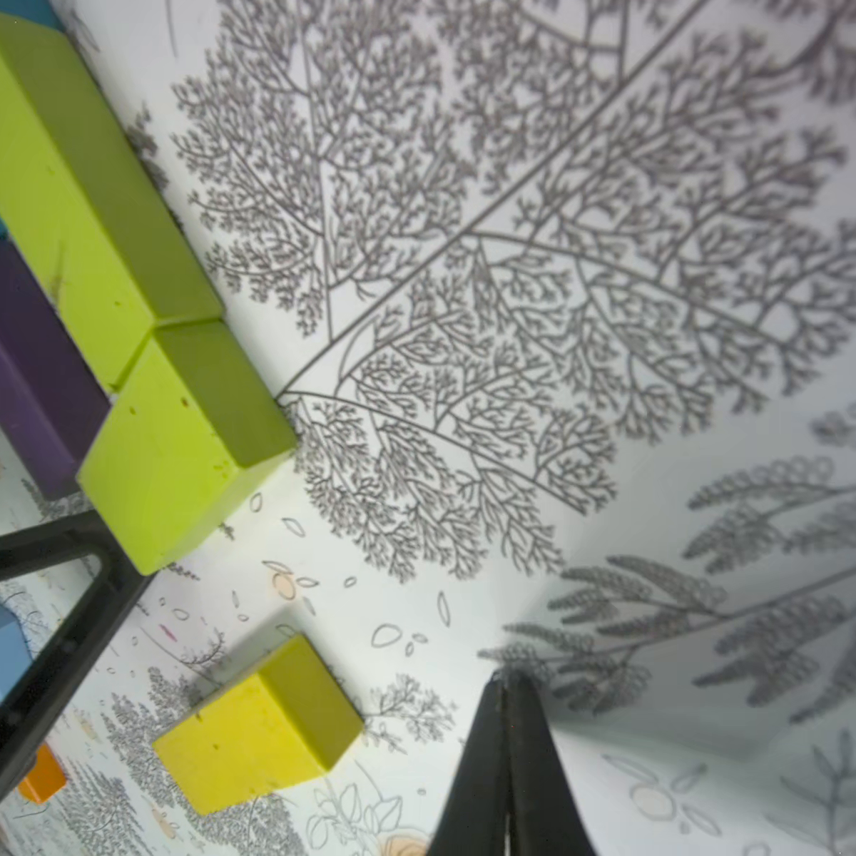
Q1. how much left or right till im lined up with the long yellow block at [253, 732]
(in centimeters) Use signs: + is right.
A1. -6.5

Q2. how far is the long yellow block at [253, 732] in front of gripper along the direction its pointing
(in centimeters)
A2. 1.5

